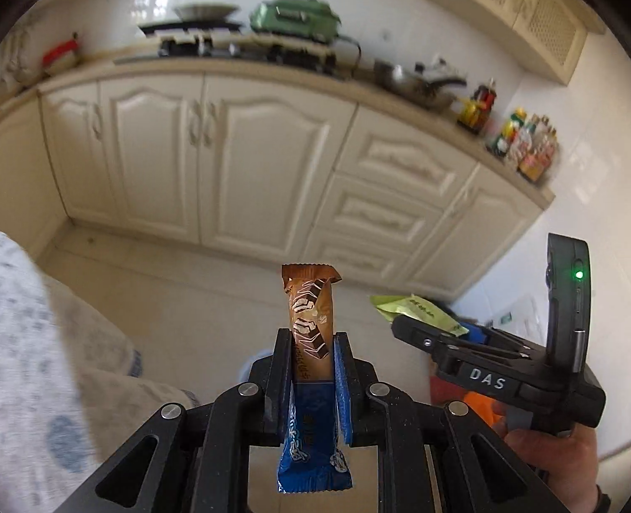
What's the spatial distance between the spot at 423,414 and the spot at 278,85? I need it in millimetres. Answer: about 734 millimetres
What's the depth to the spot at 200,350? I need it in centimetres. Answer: about 80.5 centimetres
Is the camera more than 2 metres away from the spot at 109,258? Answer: no
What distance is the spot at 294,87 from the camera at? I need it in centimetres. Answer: about 59.0 centimetres
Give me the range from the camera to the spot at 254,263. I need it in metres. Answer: about 1.116 metres
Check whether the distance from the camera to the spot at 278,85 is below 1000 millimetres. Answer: yes
